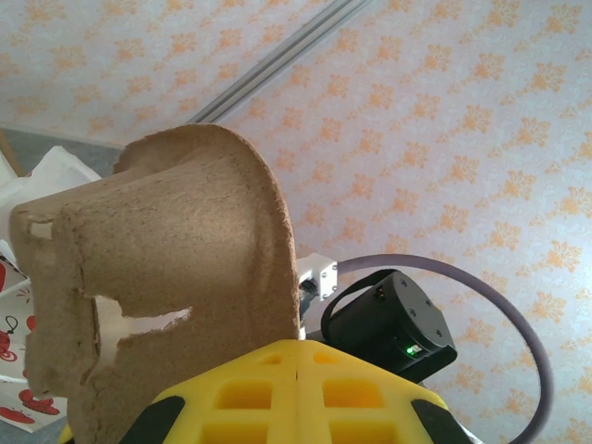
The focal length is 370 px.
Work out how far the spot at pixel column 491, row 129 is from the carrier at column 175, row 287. approx 709 mm
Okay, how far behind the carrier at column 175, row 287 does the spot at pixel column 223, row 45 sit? Roughly 602 mm farther from the camera.
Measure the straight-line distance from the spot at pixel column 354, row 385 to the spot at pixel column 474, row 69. Estimated: 751 mm.
